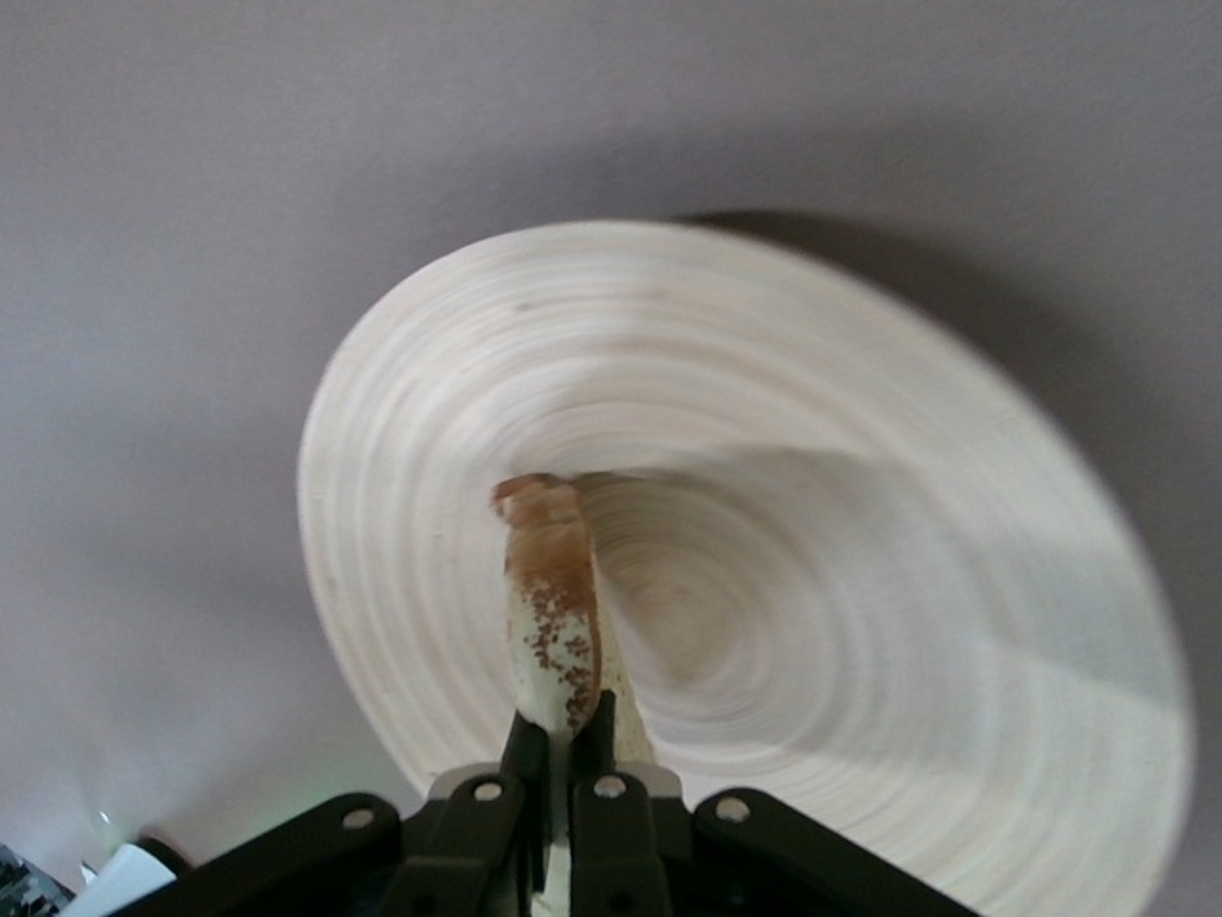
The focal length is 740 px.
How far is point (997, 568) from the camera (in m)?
0.189
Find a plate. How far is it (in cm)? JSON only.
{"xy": [884, 606], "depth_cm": 20.8}
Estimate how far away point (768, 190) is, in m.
0.210
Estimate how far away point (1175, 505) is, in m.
0.195
